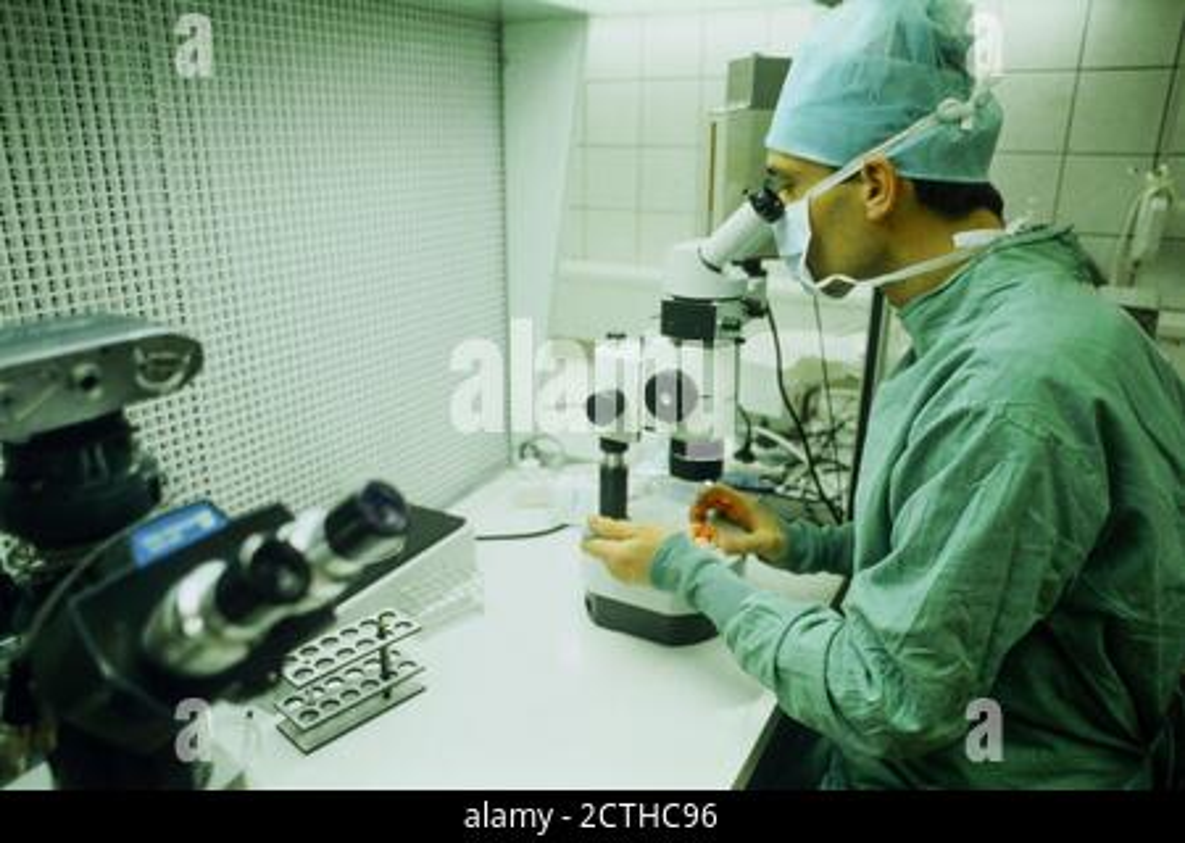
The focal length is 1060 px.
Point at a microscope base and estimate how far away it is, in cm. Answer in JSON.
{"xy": [649, 623], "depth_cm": 98.5}
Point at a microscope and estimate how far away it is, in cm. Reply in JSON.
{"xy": [675, 401], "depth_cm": 106.7}
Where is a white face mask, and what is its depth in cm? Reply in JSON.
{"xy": [801, 217], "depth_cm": 93.4}
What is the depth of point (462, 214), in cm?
121.0
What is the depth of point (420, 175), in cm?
112.2
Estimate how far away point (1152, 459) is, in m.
0.783
